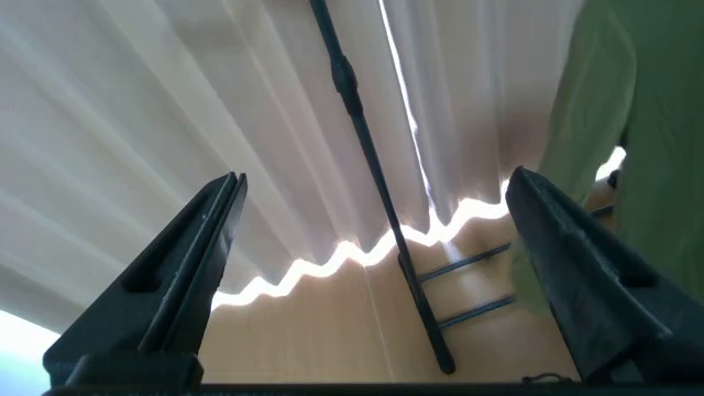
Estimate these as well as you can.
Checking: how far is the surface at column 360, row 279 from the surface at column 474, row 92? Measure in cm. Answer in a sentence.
The distance separating the surface at column 360, row 279 and the surface at column 474, row 92 is roughly 71.4 cm.
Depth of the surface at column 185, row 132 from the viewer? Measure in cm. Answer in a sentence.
Seen from the camera, the surface at column 185, row 132 lies at a depth of 86.2 cm.
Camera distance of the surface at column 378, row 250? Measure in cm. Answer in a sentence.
The surface at column 378, row 250 has a depth from the camera of 128.3 cm.
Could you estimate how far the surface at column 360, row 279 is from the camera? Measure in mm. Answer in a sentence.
The depth of the surface at column 360, row 279 is 1250 mm.
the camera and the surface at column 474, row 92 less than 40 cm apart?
No.
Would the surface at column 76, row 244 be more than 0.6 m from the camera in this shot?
Yes.
